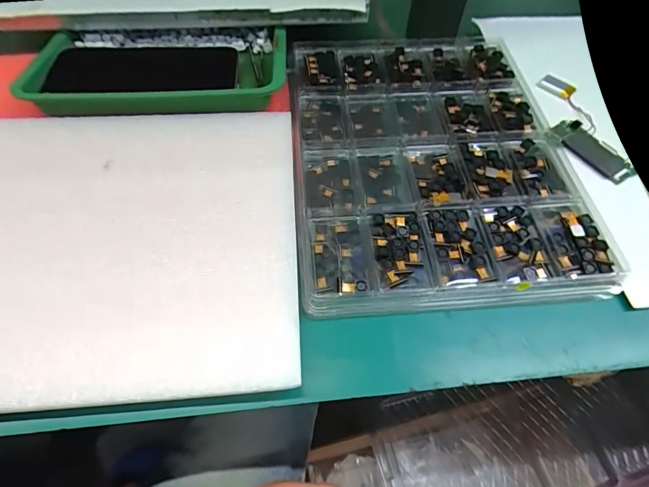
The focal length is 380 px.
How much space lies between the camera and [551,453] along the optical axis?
51.5cm

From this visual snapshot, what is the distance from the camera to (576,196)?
11.07 inches

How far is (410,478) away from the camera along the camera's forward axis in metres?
0.501

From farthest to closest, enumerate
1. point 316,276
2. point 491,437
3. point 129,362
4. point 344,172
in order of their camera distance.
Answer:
1. point 491,437
2. point 344,172
3. point 316,276
4. point 129,362

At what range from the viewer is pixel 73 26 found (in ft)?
1.199

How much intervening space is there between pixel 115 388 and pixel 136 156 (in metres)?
0.173

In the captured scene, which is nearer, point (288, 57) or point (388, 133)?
point (388, 133)

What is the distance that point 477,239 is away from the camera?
0.258m

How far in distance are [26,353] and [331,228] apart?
0.198 meters

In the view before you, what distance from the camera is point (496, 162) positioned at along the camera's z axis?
0.969 feet

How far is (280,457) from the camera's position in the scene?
0.354 metres

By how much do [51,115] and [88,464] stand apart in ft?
1.540

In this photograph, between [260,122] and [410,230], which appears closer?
[410,230]

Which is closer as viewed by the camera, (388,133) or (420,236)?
(420,236)

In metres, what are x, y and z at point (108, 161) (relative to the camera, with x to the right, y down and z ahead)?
(-0.164, -0.062, 0.287)

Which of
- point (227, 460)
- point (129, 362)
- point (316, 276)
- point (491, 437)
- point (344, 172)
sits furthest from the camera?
point (491, 437)

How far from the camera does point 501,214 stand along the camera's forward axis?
0.883 feet

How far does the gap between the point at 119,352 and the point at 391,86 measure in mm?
293

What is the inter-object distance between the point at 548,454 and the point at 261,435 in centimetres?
41.3

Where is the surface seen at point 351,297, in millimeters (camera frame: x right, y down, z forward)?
(17, 34, 238)

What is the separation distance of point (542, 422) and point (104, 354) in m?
0.576

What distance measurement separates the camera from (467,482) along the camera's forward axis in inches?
19.74

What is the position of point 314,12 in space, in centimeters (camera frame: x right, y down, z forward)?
(-1.0, -21.9, 35.9)
